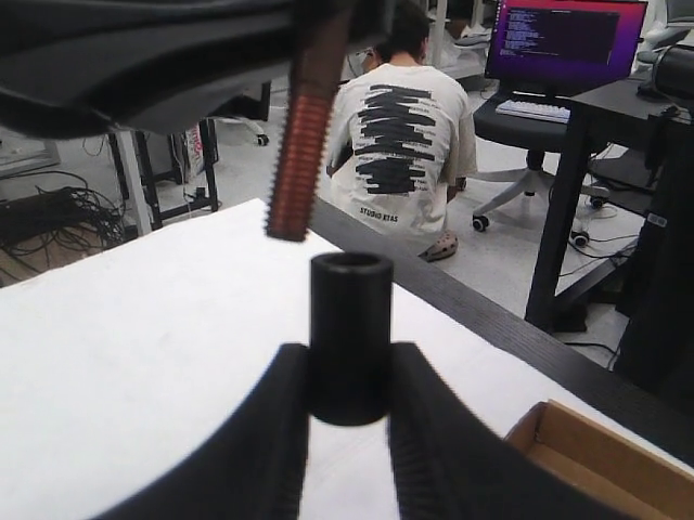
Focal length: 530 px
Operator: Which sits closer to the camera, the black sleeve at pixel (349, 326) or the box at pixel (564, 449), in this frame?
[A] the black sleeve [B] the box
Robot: A
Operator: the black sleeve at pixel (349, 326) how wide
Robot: 1.7 cm
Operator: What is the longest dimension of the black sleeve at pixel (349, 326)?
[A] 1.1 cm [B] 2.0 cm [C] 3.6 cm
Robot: C
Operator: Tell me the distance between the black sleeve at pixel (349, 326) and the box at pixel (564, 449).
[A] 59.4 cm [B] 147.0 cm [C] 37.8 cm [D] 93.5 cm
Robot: C
